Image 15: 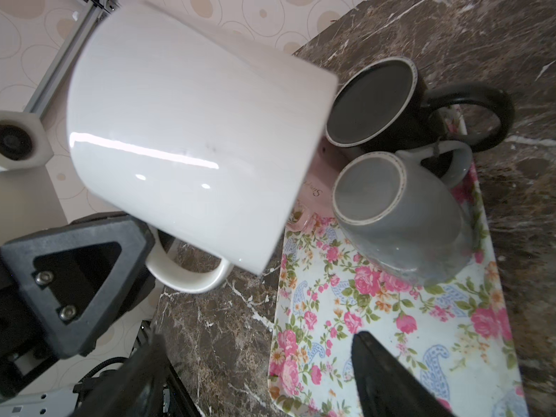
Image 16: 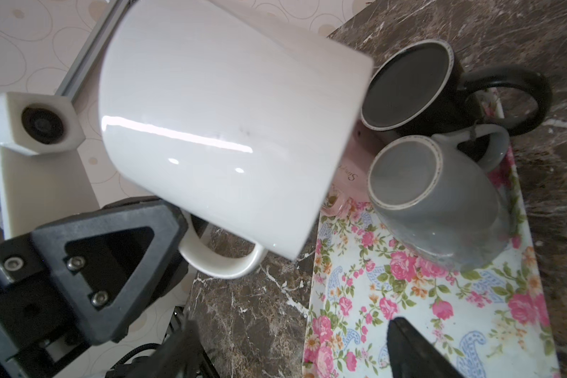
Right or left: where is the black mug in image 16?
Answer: right
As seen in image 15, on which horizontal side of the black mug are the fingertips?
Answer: left
